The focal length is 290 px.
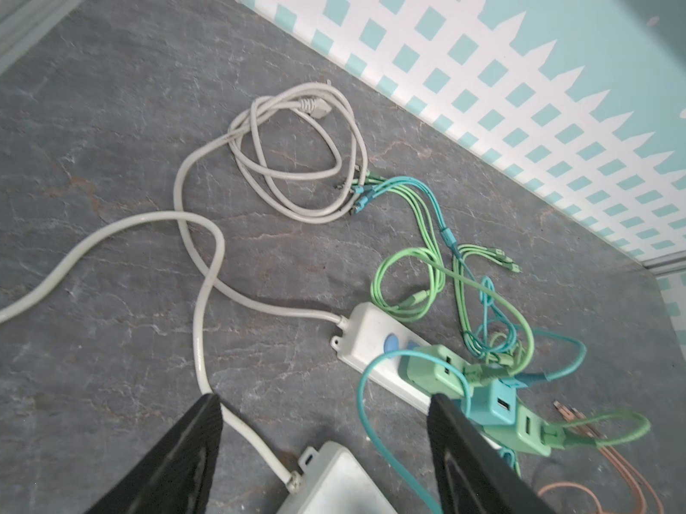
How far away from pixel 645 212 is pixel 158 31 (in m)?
0.890

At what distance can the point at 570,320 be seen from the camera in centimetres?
48.2

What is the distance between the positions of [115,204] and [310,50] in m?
0.321

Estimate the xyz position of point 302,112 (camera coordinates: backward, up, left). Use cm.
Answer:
(-33.7, 16.2, 4.9)

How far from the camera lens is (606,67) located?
0.417 metres

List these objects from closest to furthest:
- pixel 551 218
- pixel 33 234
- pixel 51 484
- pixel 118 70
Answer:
pixel 51 484 < pixel 33 234 < pixel 118 70 < pixel 551 218

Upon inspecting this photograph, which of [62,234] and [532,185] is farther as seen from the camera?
[532,185]

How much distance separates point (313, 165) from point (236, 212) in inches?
4.29

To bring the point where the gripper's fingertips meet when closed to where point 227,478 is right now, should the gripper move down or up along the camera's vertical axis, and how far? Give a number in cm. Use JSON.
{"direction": "down", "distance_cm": 9.7}

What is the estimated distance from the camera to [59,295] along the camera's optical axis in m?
0.184

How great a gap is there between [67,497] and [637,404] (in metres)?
0.710

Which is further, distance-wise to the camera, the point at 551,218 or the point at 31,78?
the point at 551,218

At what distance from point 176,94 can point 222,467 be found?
0.312 metres

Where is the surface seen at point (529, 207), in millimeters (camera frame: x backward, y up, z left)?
(-542, 85, -333)

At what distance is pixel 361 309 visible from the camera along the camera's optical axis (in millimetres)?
276

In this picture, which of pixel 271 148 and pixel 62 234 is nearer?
pixel 62 234

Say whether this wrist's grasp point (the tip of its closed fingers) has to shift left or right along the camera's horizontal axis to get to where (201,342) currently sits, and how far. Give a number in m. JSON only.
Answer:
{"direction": "left", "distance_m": 0.098}

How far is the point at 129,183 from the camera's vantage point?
0.226 meters

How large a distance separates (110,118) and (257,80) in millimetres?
161

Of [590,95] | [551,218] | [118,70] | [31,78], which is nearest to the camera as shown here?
[31,78]

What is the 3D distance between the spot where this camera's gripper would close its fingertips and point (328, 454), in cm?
15.5

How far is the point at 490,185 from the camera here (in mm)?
501

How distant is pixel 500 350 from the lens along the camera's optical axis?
299mm

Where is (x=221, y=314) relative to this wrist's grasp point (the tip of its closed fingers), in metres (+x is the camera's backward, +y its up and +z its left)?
(-0.137, 0.004, 0.093)

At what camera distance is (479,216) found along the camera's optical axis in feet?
1.495

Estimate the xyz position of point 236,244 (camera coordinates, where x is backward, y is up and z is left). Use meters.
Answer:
(-0.256, 0.011, 0.098)

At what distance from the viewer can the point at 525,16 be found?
378 millimetres
